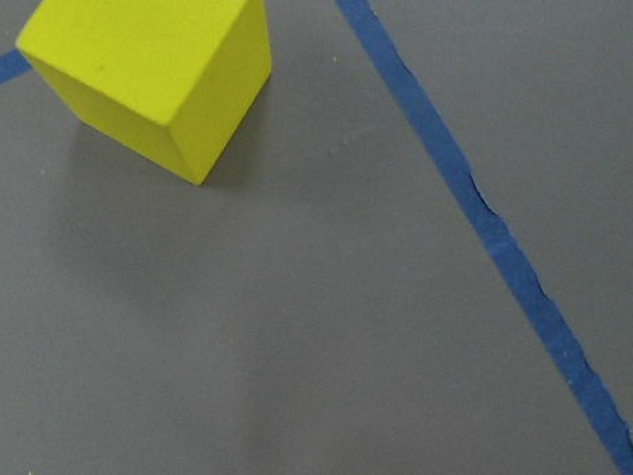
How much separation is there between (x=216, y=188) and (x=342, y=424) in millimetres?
88

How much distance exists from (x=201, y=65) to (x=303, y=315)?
3.30 inches

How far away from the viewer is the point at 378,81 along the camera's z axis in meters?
0.221

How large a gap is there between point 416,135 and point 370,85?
2.4cm

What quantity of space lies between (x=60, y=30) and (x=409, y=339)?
0.137 metres

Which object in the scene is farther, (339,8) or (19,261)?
(339,8)

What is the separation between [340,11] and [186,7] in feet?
0.240

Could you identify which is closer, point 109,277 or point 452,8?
point 109,277

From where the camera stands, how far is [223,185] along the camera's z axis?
0.213 meters

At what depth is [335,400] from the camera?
0.650 feet

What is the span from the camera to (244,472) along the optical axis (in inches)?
7.60

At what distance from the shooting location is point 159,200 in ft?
0.693

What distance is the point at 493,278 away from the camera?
0.680 feet

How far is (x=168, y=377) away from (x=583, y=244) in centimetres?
14.2

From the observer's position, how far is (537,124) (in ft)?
0.718

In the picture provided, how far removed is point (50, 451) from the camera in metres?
0.193

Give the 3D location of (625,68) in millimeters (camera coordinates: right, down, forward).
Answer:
(106, -58, 224)

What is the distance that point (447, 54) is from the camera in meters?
0.224

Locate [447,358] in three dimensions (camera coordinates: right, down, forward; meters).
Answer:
(0.042, 0.039, 0.202)

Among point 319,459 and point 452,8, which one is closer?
point 319,459

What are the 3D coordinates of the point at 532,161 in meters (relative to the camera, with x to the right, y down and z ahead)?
(0.072, -0.025, 0.216)
